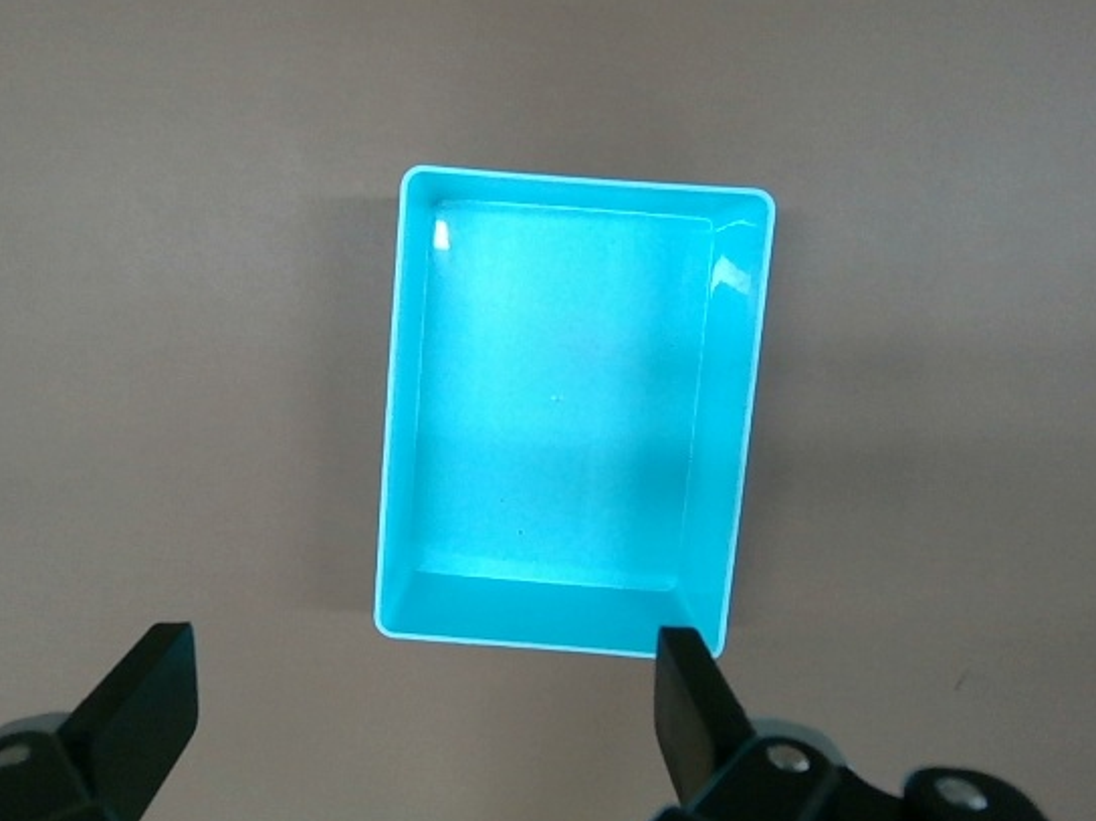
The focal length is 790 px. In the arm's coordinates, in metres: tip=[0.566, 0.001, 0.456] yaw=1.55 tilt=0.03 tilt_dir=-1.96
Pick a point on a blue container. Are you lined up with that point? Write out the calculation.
Blue container: pixel (398, 408)
Where the gripper would land: (479, 408)
Error right in the picture ≈ -0.055 m
Error up in the picture ≈ 0.010 m
Picture right, in the arm's axes = (cos(yaw), sin(yaw)) = (cos(1.55), sin(1.55)) = (0.021, 1.000)
Picture up, in the arm's axes = (-sin(yaw), cos(yaw)) = (-1.000, 0.021)
Move = error right · picture right + error up · picture up = -0.055 · (0.021, 1.000) + 0.010 · (-1.000, 0.021) = (-0.011, -0.055) m
New position = tip + move = (0.566, 0.001) + (-0.011, -0.055) = (0.555, -0.054) m
Length of the move = √((-0.011)² + (-0.055)²) = 0.056 m
Lined up (within 0.02 m)? 0.056 ≥ 0.02, so no
